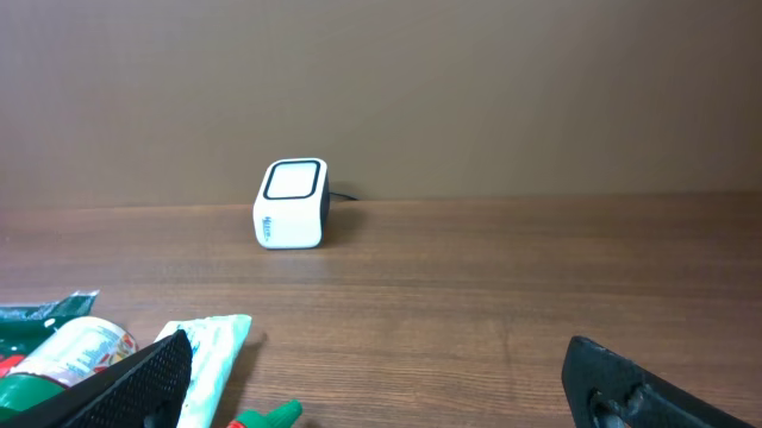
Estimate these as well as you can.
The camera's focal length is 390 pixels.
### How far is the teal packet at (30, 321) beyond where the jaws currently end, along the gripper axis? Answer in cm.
22.1cm

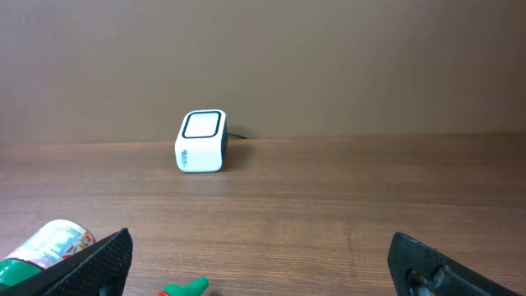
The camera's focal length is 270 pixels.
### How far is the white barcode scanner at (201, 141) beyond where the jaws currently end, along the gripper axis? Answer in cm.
38.6cm

